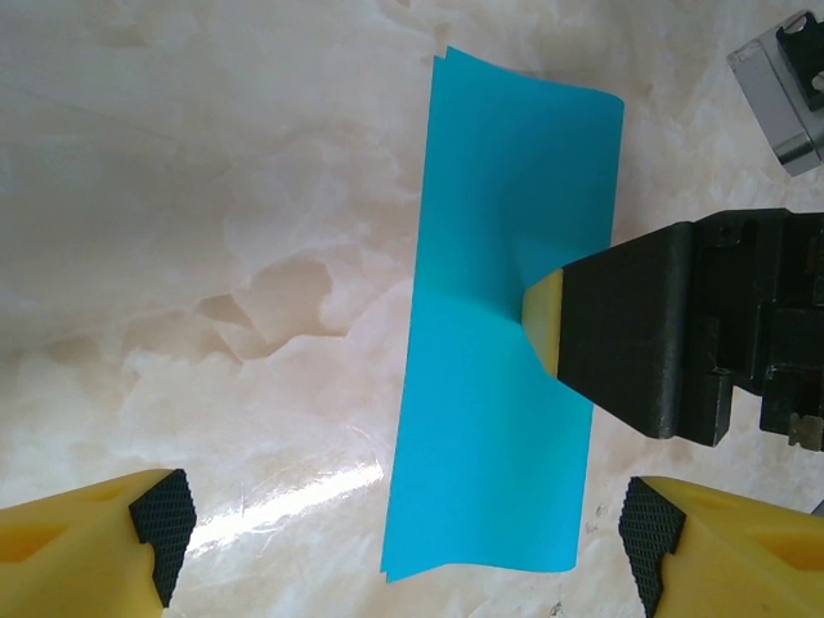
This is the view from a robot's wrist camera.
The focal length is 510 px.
Which way and how far, horizontally and vertically, to line the fingers up with the paper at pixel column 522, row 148? (in cm) Roughly is fine.
right by 5 centimeters / up by 4 centimeters

How far does the hand need to go straight ahead to be even with the paper? (in cm) Roughly is fine.
14 centimeters

